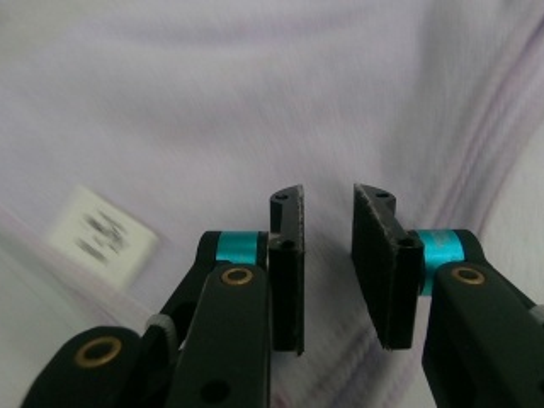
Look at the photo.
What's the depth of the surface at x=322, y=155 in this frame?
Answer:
around 6.1 inches
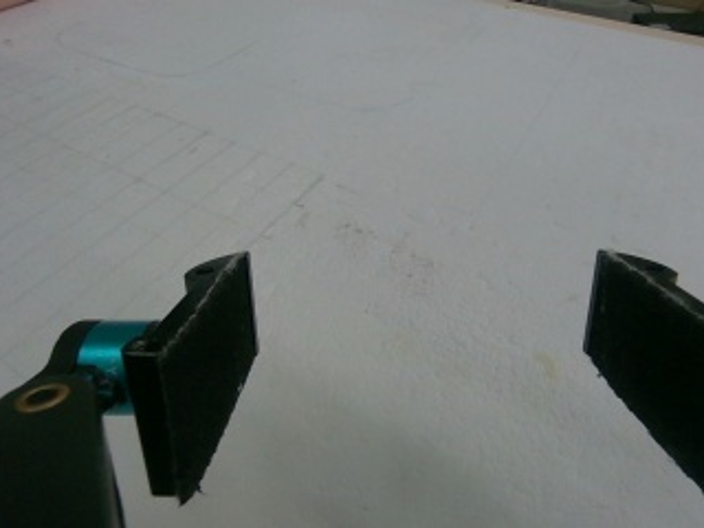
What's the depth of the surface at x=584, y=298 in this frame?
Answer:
around 7.0 inches
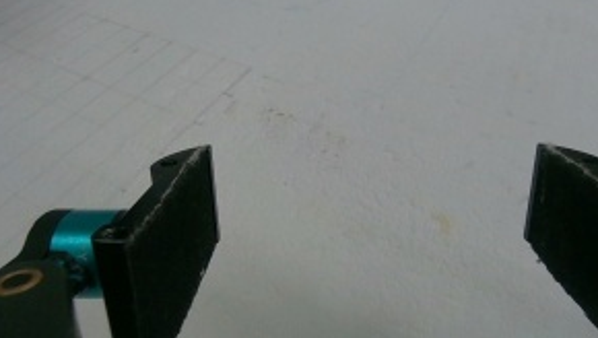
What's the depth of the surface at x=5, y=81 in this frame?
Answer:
around 9.9 inches
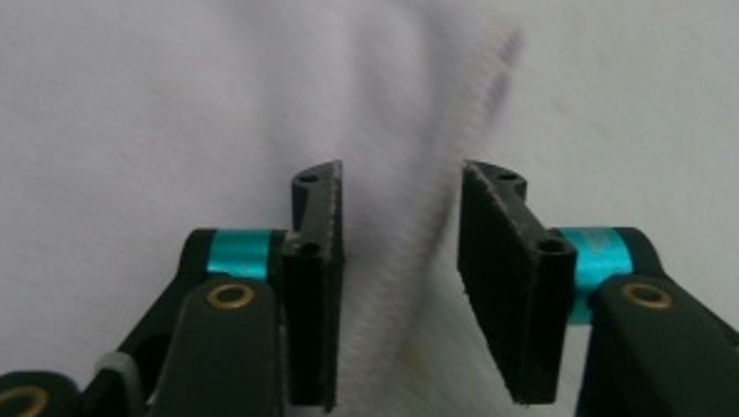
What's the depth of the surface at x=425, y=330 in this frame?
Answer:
around 4.3 inches
